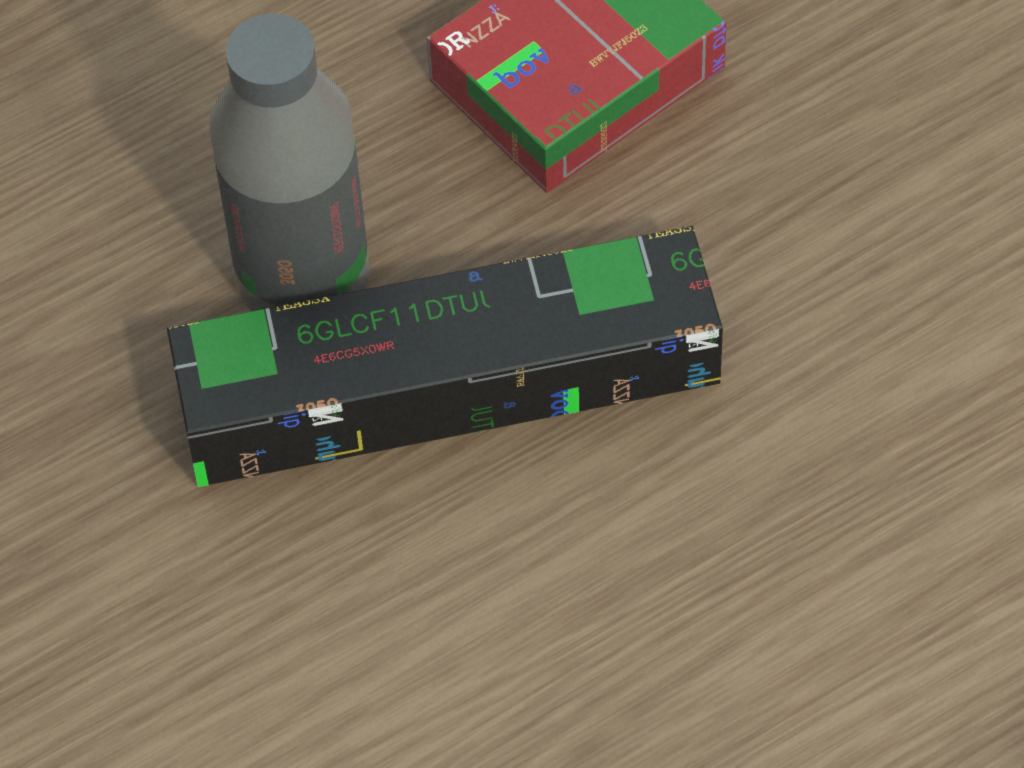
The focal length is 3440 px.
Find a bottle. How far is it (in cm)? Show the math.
Position in the image: (287, 169)
Edges: (216, 169), (355, 146)
Span in the image = √((355 - 216)² + (169 - 146)²) = 141 px
Real span ≈ 4.9 cm
Distance from the camera = focal length × real span / span in the image = 3440 × 4.9 / 141 = 119.5 cm
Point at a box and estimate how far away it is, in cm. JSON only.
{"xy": [572, 72], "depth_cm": 128.6}
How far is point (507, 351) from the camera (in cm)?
121.1
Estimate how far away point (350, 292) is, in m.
1.226
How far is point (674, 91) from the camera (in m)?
1.307
